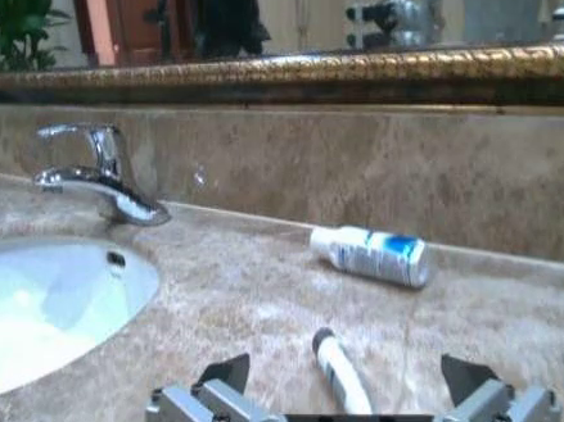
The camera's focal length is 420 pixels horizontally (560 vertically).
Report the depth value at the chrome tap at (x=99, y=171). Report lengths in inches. 26.4 inches
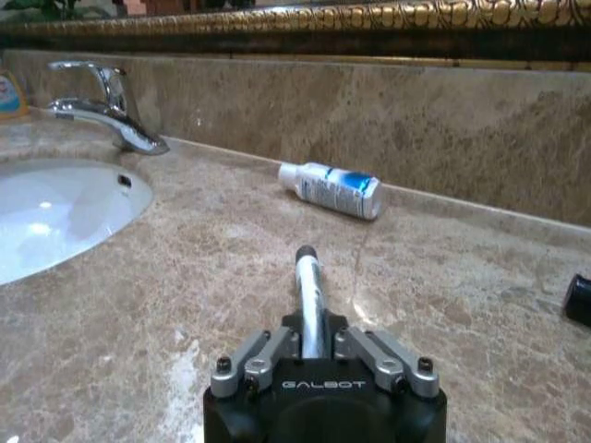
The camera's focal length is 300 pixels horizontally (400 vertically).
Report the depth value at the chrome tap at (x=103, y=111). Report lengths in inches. 21.0 inches
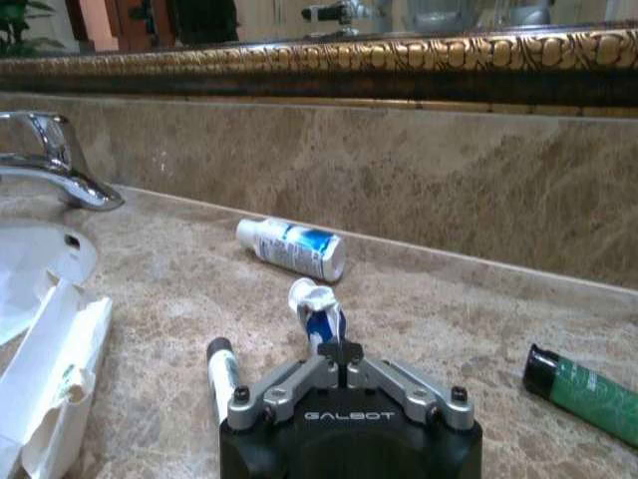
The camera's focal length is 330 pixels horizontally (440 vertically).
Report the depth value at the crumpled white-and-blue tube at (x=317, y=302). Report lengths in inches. 9.5 inches
